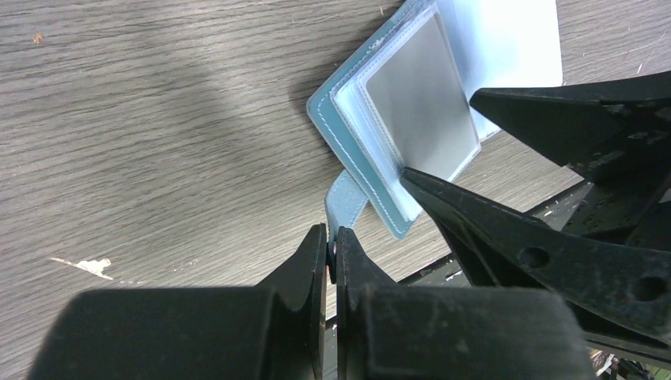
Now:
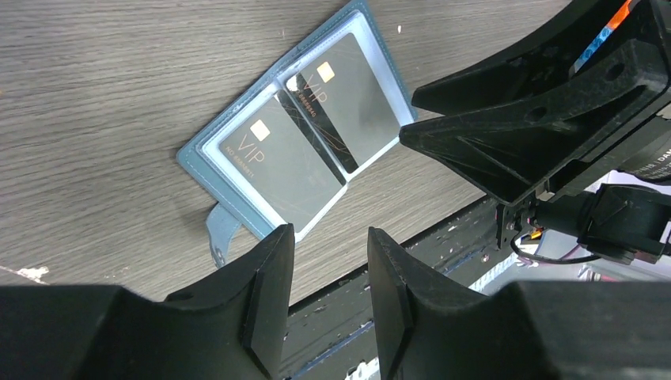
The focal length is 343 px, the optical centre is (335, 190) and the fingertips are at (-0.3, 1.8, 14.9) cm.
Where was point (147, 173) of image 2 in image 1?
[223, 147]
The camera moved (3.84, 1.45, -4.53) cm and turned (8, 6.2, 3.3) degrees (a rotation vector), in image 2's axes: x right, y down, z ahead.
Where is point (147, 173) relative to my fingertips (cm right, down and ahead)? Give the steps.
In image 1: (223, 147)
Lens distortion: small
With the camera's turn undone = (223, 147) rotated by (-8, -6.2, -3.3) degrees = (180, 202)
Parallax in x = 180 - 147 = 33 px
Pixels from centre = 180 - 335 = -155 px
Depth = (focal length * move right - pixels from centre * move ahead) / parallax = (343 * 3.84 - (-155) * (-4.53)) / 33 = (1317.12 - 702.15) / 33 = 614.97 / 33 = 18.6 cm
Right of the camera = (x - centre x) * depth / focal length = (147 - 335) * 18.6 / 343 = -10.2 cm
Down from the camera = (y - centre y) * depth / focal length = (173 - 190) * 18.6 / 343 = -0.9 cm
Offset = (right, down, depth) - fingertips = (-10.2, -0.9, 18.6) - (-0.3, 1.8, 14.9) = (-9.9, -2.7, 3.7) cm
Between the fingers? no
